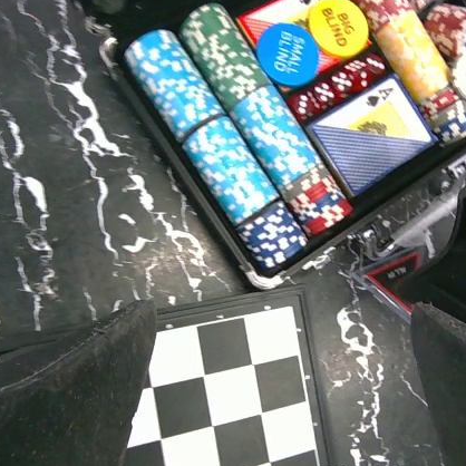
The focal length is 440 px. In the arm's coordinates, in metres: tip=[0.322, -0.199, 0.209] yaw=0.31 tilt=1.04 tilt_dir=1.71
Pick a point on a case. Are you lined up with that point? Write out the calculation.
Case: pixel (148, 10)
Where the gripper would land if it went straight down: (217, 316)
Offset right in the image ≈ -0.058 m
Offset up in the image ≈ 0.208 m
Image right, in the arm's axes = (cos(yaw), sin(yaw)) = (cos(0.31), sin(0.31)) = (0.952, 0.305)
Image up, in the arm's axes = (-sin(yaw), cos(yaw)) = (-0.305, 0.952)
Move = offset right × image right + offset up × image up = -0.058 × (0.952, 0.305) + 0.208 × (-0.305, 0.952) = (-0.119, 0.180) m
New position = tip + move = (0.322, -0.199) + (-0.119, 0.180) = (0.203, -0.019) m
Distance to move = √((-0.119)² + 0.180²) = 0.216 m
Lined up (within 0.02 m)? 0.216 ≥ 0.02, so no
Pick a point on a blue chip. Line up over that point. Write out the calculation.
Blue chip: pixel (288, 50)
Where the gripper would land if it went straight down: (217, 316)
Offset right in the image ≈ 0.043 m
Offset up in the image ≈ 0.201 m
Image right, in the arm's axes = (cos(yaw), sin(yaw)) = (cos(0.31), sin(0.31)) = (0.952, 0.305)
Image up, in the arm's axes = (-sin(yaw), cos(yaw)) = (-0.305, 0.952)
Move = offset right × image right + offset up × image up = 0.043 × (0.952, 0.305) + 0.201 × (-0.305, 0.952) = (-0.020, 0.204) m
New position = tip + move = (0.322, -0.199) + (-0.020, 0.204) = (0.302, 0.005) m
Distance to move = √((-0.020)² + 0.204²) = 0.205 m
Already lined up (within 0.02 m)? 0.205 ≥ 0.02, so no
